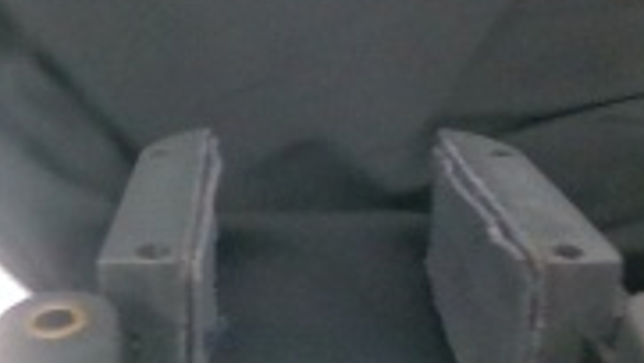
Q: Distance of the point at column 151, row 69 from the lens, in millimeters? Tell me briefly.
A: About 161 mm from the camera.
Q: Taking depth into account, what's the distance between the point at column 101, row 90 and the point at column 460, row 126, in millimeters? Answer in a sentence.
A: I'd say 74 mm.
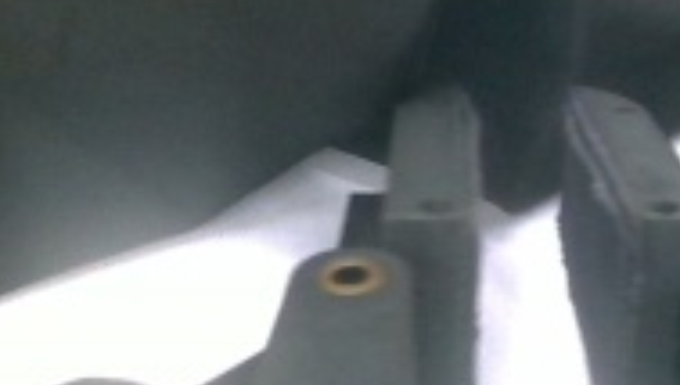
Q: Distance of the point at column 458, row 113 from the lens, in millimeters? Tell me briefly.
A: About 102 mm from the camera.
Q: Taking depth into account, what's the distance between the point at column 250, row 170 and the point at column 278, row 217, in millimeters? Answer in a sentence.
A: I'd say 9 mm.
